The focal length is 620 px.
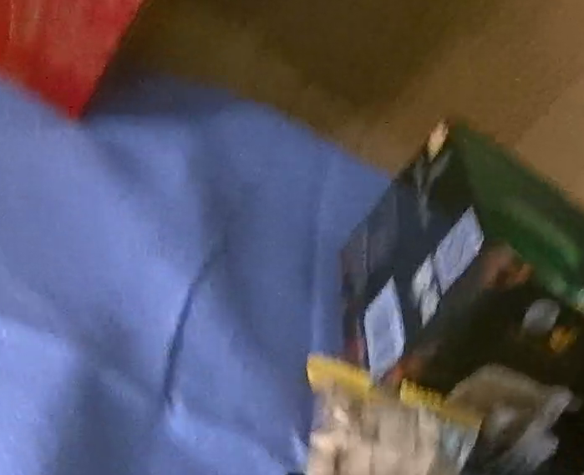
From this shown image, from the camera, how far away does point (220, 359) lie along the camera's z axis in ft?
0.629

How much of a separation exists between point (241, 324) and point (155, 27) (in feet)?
0.699

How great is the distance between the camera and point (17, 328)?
157 mm

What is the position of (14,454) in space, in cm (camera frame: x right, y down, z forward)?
(-6.8, 4.7, 13.1)

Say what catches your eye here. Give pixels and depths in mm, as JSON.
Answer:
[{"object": "dark green snack box", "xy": [550, 344], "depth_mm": 183}]

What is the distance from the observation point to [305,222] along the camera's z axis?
0.292 meters

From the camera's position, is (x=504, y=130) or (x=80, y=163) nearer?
(x=80, y=163)

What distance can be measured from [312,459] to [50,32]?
0.194 m

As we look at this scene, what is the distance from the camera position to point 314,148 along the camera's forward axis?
340mm

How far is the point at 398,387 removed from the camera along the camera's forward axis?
19.8 cm

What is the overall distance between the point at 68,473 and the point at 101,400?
24 mm

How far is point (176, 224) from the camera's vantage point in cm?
22.6

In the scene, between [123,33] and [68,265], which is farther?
[123,33]

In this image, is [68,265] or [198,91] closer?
[68,265]

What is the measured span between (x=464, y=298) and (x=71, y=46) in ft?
0.602

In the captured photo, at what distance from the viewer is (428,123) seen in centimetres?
39.7

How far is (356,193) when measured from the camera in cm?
33.5

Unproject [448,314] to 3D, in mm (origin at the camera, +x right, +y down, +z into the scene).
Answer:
(48, 23, 185)
